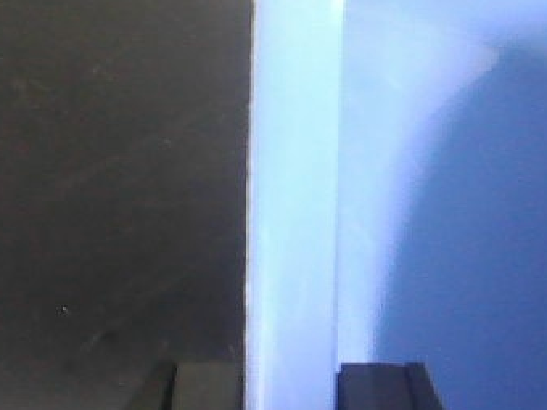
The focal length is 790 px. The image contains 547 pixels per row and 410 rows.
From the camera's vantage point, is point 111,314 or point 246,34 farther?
point 246,34

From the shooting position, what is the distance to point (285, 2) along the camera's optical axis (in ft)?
0.343

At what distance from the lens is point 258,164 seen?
0.327 ft

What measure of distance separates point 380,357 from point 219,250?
0.508 ft

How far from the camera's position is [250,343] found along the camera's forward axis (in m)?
0.097

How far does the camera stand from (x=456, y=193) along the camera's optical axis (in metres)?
0.184

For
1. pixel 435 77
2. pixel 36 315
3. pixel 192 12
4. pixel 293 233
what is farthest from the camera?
pixel 192 12

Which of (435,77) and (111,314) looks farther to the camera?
(111,314)

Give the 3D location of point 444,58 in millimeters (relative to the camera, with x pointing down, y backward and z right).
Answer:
(-33, -179, 38)

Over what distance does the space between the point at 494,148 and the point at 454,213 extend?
19 millimetres

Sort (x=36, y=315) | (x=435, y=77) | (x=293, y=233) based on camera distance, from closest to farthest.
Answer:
(x=293, y=233) → (x=435, y=77) → (x=36, y=315)

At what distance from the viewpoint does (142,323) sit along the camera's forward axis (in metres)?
0.349

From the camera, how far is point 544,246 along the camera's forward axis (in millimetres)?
195

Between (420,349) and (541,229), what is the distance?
0.044m

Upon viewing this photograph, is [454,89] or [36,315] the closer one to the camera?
[454,89]

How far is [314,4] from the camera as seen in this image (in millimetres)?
105

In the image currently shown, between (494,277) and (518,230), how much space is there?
0.013m

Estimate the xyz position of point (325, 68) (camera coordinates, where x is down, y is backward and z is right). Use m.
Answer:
(-0.018, -0.104, 0.007)

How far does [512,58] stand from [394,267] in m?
0.056

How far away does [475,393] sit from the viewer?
0.189 meters

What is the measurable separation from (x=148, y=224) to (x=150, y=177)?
0.028 m

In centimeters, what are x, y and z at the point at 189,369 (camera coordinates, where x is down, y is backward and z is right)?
(2.1, -10.4, -1.1)

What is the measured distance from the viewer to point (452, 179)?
0.601ft
